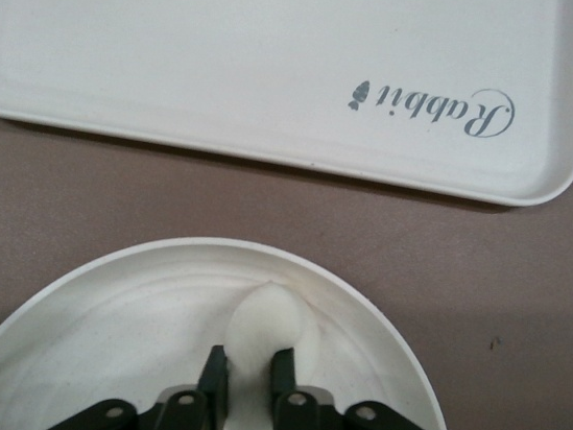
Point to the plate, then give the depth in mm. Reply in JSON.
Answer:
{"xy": [97, 323], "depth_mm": 162}

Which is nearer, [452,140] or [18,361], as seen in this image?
[18,361]

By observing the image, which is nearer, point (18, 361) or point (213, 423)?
point (213, 423)

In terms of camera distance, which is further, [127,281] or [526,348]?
[526,348]

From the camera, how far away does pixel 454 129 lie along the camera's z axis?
207mm

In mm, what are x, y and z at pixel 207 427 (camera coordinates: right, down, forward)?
(-22, 60, 110)

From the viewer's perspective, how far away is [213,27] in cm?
19.8

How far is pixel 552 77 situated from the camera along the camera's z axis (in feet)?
0.721

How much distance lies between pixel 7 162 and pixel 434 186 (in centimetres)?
19.4

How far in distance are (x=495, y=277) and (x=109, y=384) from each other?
18.3cm

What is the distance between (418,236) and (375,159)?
43mm

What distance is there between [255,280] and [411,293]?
76 millimetres

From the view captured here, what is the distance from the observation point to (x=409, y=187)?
200mm

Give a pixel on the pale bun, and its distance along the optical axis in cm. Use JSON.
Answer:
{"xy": [262, 314], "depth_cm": 15.4}

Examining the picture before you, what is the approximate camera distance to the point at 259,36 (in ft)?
0.658

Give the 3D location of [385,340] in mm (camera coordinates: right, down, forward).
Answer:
(41, 52, 165)

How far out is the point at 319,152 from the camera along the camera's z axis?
19.6cm

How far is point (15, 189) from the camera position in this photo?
0.572 feet

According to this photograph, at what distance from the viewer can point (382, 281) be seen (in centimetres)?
19.0
